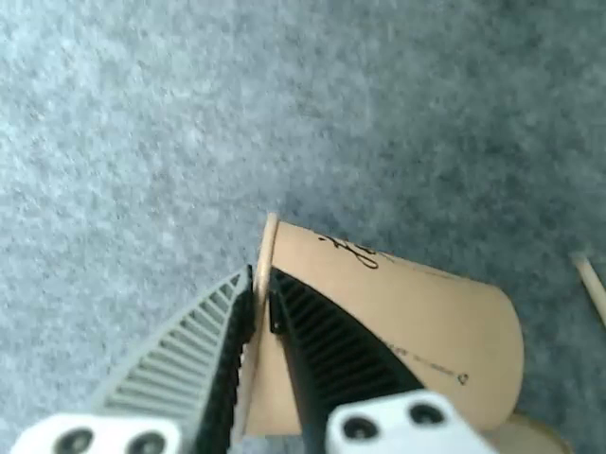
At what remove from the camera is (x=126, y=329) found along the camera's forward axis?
18.1cm

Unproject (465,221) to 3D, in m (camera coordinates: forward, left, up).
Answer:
(0.158, -0.060, 0.003)

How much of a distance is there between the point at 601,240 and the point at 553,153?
38mm

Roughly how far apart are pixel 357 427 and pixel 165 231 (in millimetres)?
122

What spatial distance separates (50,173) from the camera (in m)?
0.168

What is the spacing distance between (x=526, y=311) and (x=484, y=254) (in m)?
0.029

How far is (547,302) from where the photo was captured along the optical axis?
163 millimetres

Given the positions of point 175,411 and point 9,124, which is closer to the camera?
point 175,411

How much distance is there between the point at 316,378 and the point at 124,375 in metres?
0.040

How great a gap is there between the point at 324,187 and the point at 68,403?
0.485 ft

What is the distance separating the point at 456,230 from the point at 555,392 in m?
0.081

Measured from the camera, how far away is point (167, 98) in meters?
0.160

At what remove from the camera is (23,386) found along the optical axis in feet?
0.622

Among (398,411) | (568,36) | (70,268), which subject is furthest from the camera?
(70,268)

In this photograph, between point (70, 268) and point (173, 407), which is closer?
point (173, 407)

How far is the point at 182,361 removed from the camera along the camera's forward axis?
0.093 meters

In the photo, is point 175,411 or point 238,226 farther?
point 238,226

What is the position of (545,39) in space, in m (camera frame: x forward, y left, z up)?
(0.144, -0.082, 0.064)

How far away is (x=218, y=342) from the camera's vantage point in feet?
0.326

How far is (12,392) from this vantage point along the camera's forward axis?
19.0cm

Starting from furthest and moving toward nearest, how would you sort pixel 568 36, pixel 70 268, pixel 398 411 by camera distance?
pixel 70 268 → pixel 568 36 → pixel 398 411

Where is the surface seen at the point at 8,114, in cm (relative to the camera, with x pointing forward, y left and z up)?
(16.6, 11.5, 4.5)

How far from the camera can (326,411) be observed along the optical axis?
0.267 feet
